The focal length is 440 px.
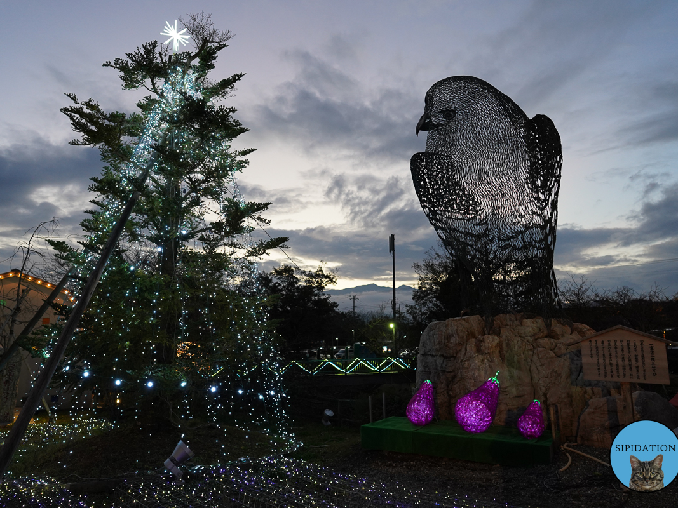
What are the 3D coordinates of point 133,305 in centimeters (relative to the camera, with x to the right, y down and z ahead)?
(-391, 97, 822)

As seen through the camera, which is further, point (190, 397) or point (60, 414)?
point (60, 414)

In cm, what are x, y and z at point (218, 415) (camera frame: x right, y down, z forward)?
(-378, 506, 1361)

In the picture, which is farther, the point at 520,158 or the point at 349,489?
the point at 520,158

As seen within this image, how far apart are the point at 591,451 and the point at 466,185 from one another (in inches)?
223

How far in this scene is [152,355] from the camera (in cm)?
868

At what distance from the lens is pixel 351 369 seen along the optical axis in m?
18.7

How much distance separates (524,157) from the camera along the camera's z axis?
9.56 m

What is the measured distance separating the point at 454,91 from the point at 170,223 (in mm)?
7231

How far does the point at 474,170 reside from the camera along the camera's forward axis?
393 inches

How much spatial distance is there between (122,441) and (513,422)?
7.66 m

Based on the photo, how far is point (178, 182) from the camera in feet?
30.3

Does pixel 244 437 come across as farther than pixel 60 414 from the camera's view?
No

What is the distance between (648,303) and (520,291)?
1484cm

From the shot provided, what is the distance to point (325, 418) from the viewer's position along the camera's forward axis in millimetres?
14446

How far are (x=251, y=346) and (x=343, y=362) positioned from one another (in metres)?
10.2

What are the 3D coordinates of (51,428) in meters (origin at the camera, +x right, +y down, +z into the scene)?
(-7.21, 4.37, 10.79)

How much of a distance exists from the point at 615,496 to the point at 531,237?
5105mm

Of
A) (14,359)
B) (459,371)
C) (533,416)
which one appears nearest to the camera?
(533,416)

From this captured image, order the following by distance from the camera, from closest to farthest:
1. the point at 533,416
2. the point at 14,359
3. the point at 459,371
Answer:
1. the point at 533,416
2. the point at 459,371
3. the point at 14,359

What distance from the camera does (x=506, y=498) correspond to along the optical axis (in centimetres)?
597

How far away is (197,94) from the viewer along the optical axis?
9.68 meters

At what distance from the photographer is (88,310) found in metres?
8.07
